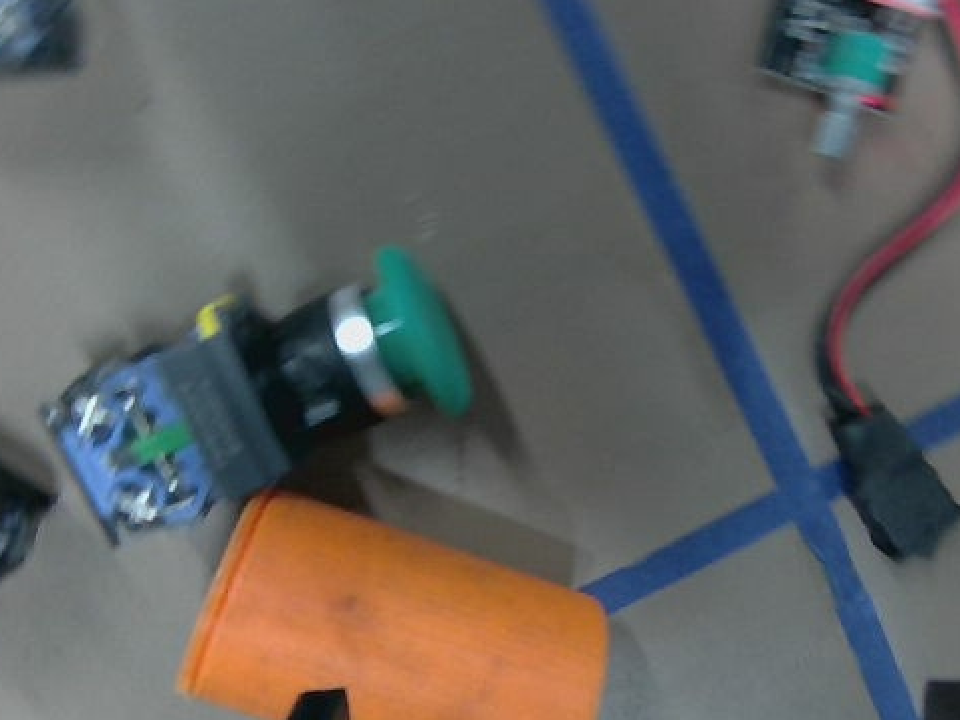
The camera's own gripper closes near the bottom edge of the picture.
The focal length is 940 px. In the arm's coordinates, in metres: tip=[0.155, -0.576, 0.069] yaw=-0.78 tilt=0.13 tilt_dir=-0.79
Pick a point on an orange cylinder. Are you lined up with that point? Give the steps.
Orange cylinder: at (400, 646)
Spot straight below the gripper: (587, 610)
Offset right in the picture ≈ -0.040 m
Offset up in the picture ≈ -0.001 m
Picture right, in the arm's axes = (cos(yaw), sin(yaw)) = (cos(-0.78), sin(-0.78)) = (0.711, -0.703)
Picture up, in the arm's axes = (-sin(yaw), cos(yaw)) = (0.703, 0.711)
Move = offset right × picture right + offset up × picture up = -0.040 × (0.711, -0.703) + (-0.001) × (0.703, 0.711) = (-0.029, 0.027) m
Goal = tip + move = (0.155, -0.576) + (-0.029, 0.027) = (0.126, -0.549) m
Distance to move = √((-0.029)² + 0.027²) = 0.040 m
Lined up (within 0.02 m)? 0.040 ≥ 0.02, so no
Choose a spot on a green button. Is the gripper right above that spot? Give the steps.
Green button: at (400, 337)
Spot straight below the gripper: (587, 610)
Offset right in the picture ≈ -0.037 m
Offset up in the picture ≈ 0.062 m
Picture right, in the arm's axes = (cos(yaw), sin(yaw)) = (cos(-0.78), sin(-0.78)) = (0.711, -0.703)
Picture up, in the arm's axes = (-sin(yaw), cos(yaw)) = (0.703, 0.711)
Move = offset right × picture right + offset up × picture up = -0.037 × (0.711, -0.703) + 0.062 × (0.703, 0.711) = (0.017, 0.070) m
Goal = tip + move = (0.155, -0.576) + (0.017, 0.070) = (0.172, -0.506) m
Distance to move = √(0.017² + 0.070²) = 0.072 m
Lined up (within 0.02 m)? 0.072 ≥ 0.02, so no
